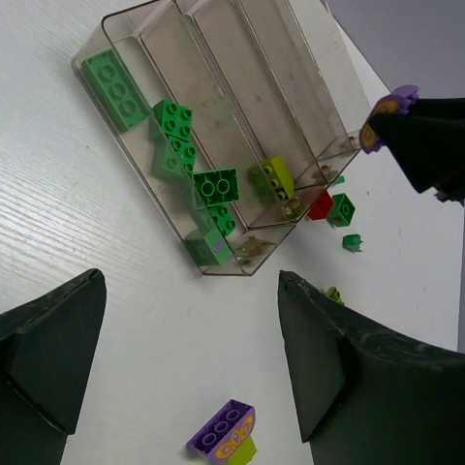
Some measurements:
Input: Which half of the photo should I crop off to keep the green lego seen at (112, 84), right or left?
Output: right
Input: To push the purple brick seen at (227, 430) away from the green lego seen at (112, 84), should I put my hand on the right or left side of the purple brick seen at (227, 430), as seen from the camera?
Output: left
